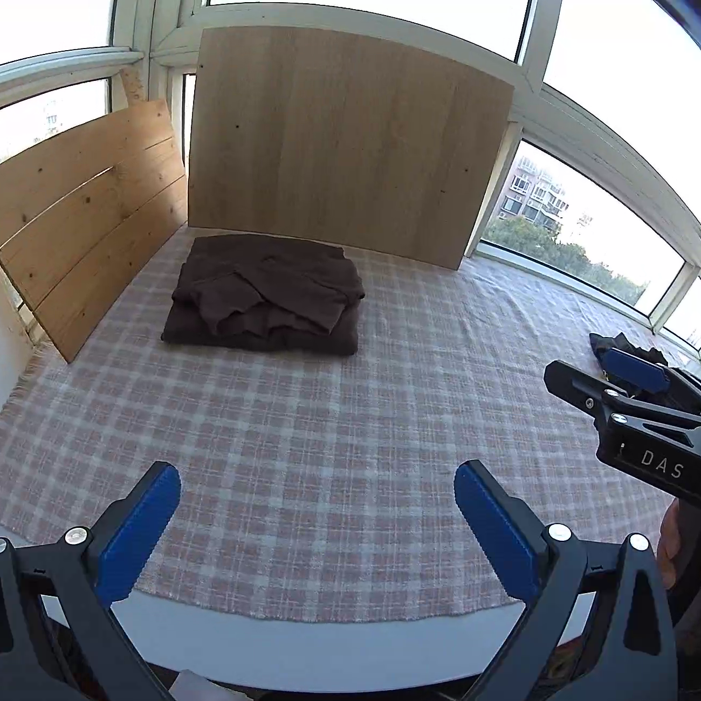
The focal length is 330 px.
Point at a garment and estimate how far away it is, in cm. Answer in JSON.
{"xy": [246, 290], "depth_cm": 43.3}
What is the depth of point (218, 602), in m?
0.23
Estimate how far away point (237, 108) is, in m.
0.45
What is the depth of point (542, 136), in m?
0.45
